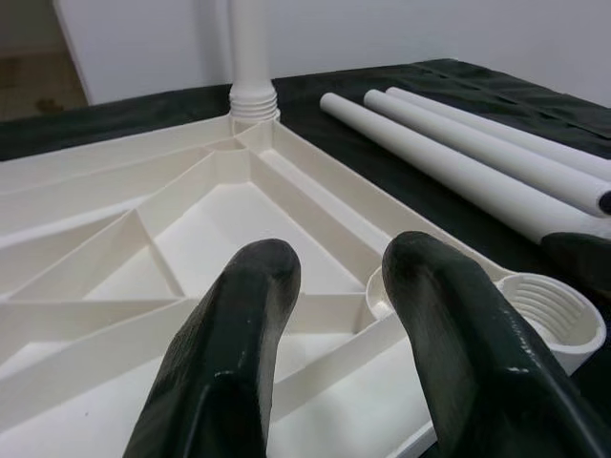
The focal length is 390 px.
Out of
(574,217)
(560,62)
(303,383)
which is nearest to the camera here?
(303,383)

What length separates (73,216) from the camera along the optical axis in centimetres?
29.4

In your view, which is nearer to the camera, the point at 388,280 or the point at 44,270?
the point at 388,280

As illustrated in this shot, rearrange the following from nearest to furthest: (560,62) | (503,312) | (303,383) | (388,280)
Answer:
(503,312) → (388,280) → (303,383) → (560,62)

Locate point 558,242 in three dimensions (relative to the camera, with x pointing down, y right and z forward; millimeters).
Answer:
(11, 171, 266)

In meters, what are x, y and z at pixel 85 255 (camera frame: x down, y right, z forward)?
(0.017, -0.139, 0.240)

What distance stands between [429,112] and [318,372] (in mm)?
357

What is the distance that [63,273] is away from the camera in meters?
0.229

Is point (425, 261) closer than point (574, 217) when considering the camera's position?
Yes

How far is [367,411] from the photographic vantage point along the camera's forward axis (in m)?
0.172

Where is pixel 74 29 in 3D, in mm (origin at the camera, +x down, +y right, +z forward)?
(-222, -263, 433)

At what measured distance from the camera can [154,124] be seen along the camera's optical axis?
449 millimetres

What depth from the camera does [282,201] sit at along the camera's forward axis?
1.039ft

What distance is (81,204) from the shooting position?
29.8 cm

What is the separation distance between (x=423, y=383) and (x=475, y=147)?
34.6 centimetres

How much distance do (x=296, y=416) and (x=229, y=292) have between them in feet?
0.421

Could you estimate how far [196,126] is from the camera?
374mm

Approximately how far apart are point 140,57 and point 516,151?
17.21 inches

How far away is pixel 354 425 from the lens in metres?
0.168

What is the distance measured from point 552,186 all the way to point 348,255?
7.55 inches

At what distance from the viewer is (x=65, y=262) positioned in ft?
0.759

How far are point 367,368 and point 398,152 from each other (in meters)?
0.258

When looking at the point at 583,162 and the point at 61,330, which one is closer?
the point at 61,330
